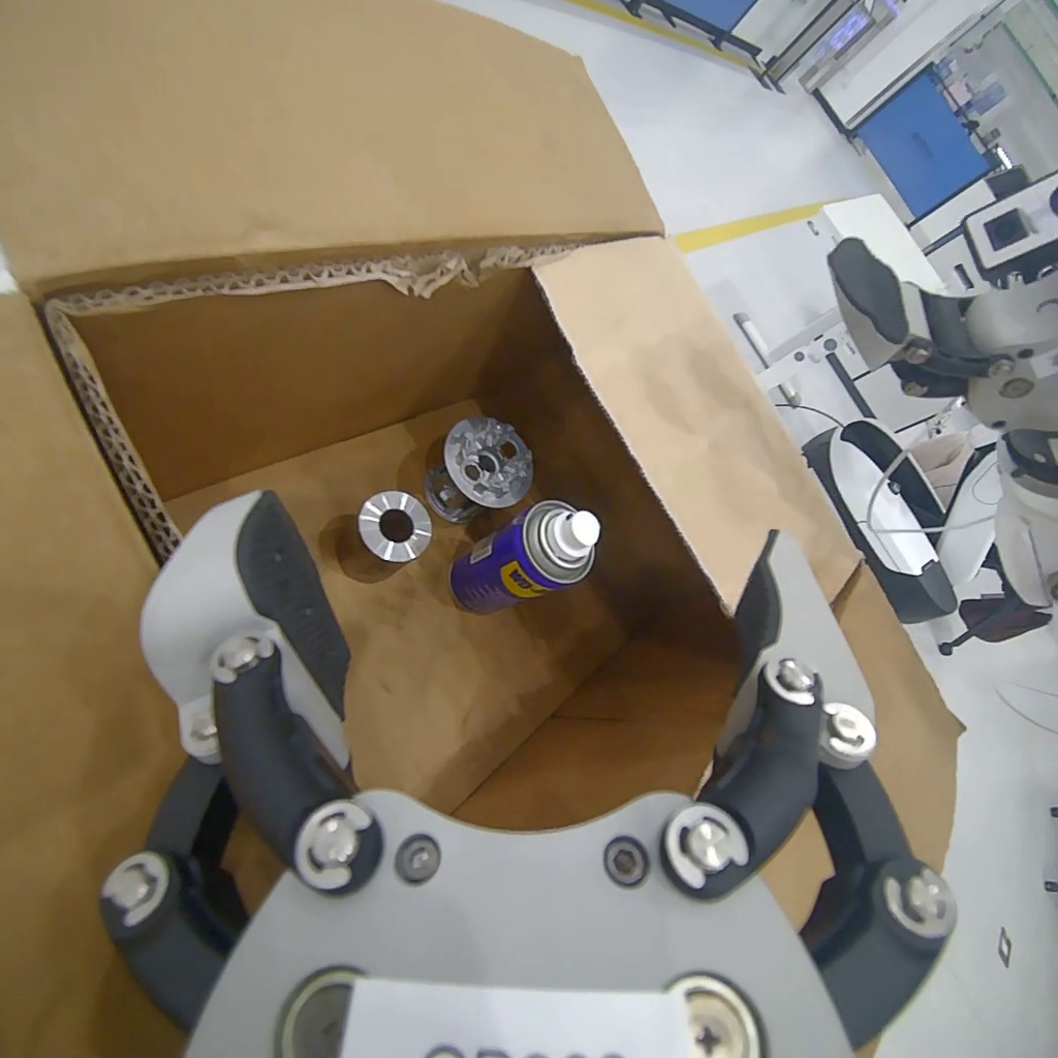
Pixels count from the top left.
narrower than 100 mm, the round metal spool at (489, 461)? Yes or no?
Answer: Yes
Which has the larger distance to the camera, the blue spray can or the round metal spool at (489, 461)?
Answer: round metal spool
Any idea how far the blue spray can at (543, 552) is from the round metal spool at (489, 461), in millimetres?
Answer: 88
